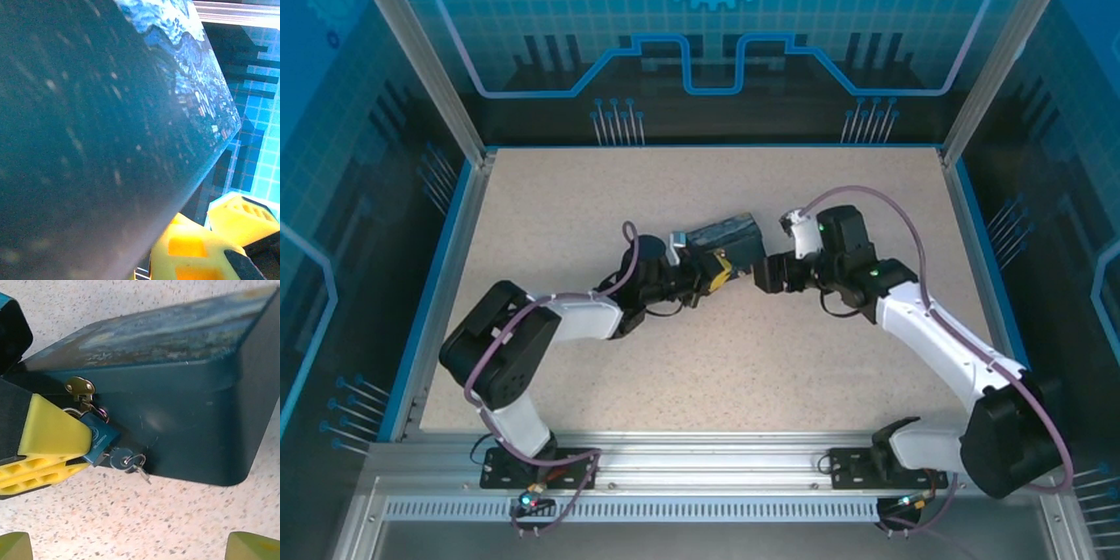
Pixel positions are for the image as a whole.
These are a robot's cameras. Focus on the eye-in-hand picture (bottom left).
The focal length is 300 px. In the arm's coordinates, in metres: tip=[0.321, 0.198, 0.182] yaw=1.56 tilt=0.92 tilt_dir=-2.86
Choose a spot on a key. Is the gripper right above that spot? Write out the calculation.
Key: pixel (127, 460)
Where the gripper would land: (202, 555)
Gap right in the image ≈ -0.022 m
Gap up in the image ≈ 0.049 m
Image right, in the arm's axes = (cos(yaw), sin(yaw)) = (cos(1.56), sin(1.56)) = (0.011, 1.000)
Image up, in the arm's axes = (-sin(yaw), cos(yaw)) = (-1.000, 0.011)
Move = gap right * image right + gap up * image up = -0.022 * (0.011, 1.000) + 0.049 * (-1.000, 0.011) = (-0.049, -0.021) m
Goal = tip + move = (0.321, 0.198) + (-0.049, -0.021) = (0.272, 0.177) m
Length of the move = sqrt((-0.049)^2 + (-0.021)^2) = 0.053 m
Lined up (within 0.02 m)? 0.053 >= 0.02, so no
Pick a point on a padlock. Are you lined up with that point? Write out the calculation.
Padlock: pixel (100, 441)
Where the gripper would land: (202, 555)
Gap right in the image ≈ -0.033 m
Gap up in the image ≈ 0.059 m
Image right, in the arm's axes = (cos(yaw), sin(yaw)) = (cos(1.56), sin(1.56)) = (0.011, 1.000)
Image up, in the arm's axes = (-sin(yaw), cos(yaw)) = (-1.000, 0.011)
Move = gap right * image right + gap up * image up = -0.033 * (0.011, 1.000) + 0.059 * (-1.000, 0.011) = (-0.059, -0.032) m
Goal = tip + move = (0.321, 0.198) + (-0.059, -0.032) = (0.262, 0.166) m
Length of the move = sqrt((-0.059)^2 + (-0.032)^2) = 0.067 m
Lined up (within 0.02 m)? 0.067 >= 0.02, so no
